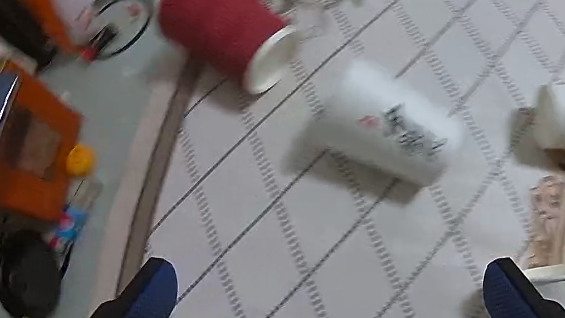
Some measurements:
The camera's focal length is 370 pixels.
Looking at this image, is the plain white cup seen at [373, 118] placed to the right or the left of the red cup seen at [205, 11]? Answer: Right.
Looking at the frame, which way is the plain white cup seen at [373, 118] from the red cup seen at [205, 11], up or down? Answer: Down.
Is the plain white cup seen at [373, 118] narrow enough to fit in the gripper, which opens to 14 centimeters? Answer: Yes.
